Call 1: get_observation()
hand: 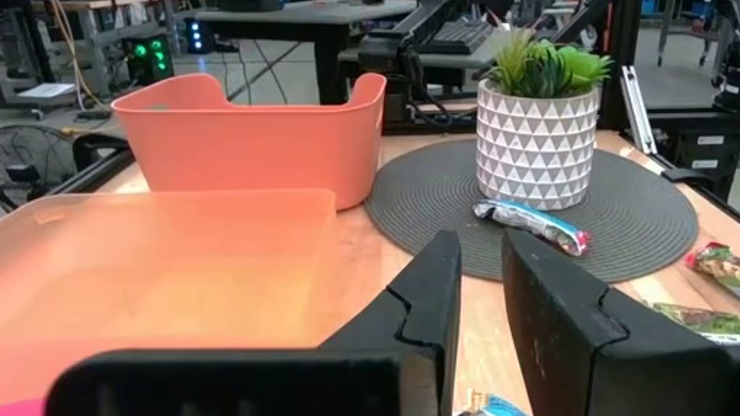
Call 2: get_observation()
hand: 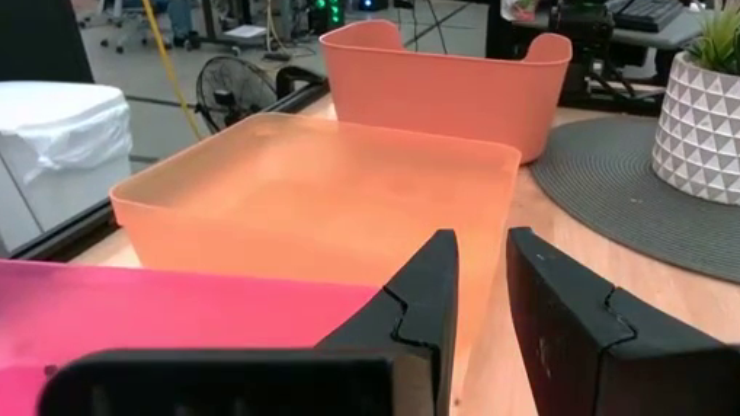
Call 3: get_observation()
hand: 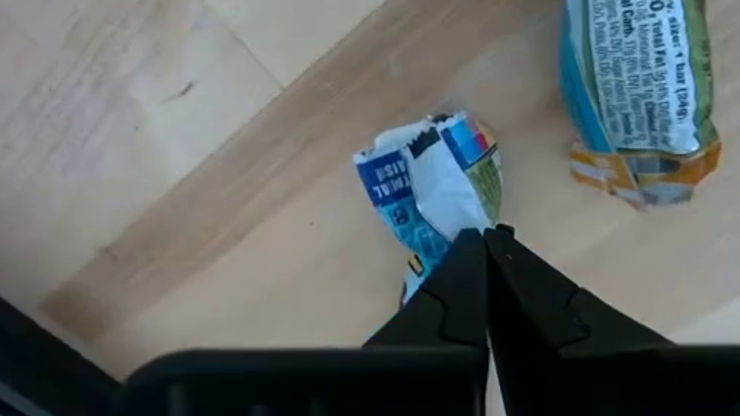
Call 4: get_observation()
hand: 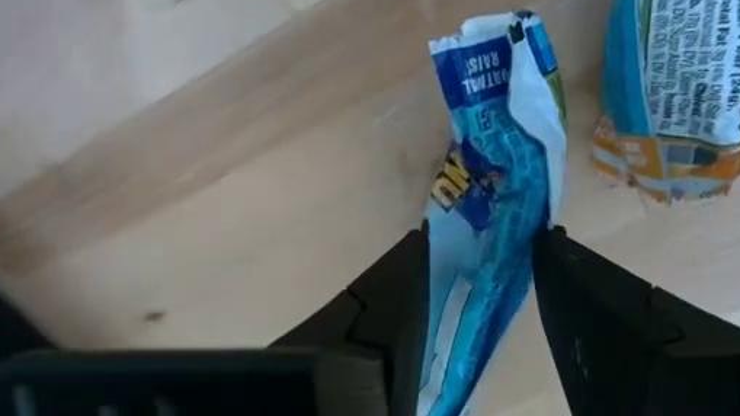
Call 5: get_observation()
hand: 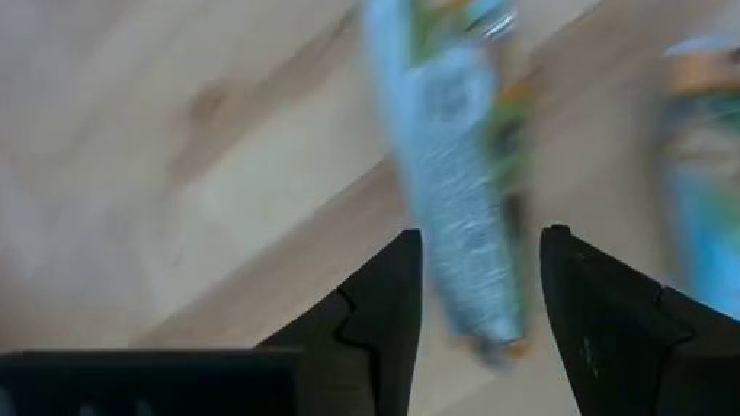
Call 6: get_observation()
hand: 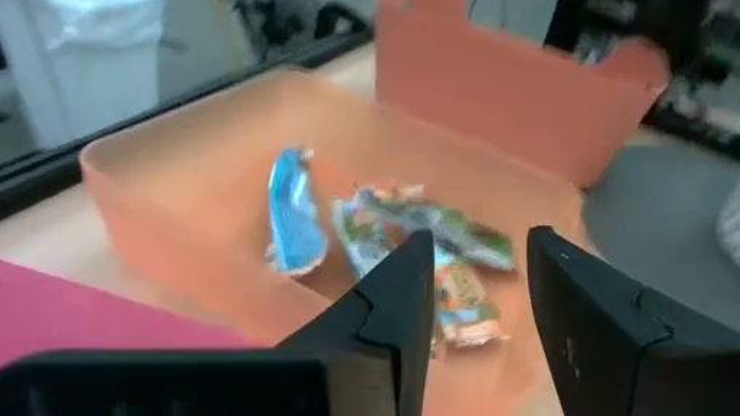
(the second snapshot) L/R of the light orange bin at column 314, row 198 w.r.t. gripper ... left
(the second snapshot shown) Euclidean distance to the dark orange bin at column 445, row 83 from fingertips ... 14.9 inches
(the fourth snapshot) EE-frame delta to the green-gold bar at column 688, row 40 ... right 1.7 inches, up 1.8 inches, forward 0.1 inches
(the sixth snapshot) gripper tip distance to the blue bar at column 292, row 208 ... 8.8 inches
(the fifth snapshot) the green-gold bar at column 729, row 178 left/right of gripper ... right
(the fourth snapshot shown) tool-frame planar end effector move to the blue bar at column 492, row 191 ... right 0.1 inches, up 0.6 inches
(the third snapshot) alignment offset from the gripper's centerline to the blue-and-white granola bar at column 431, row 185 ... left 0.4 inches, up 0.4 inches
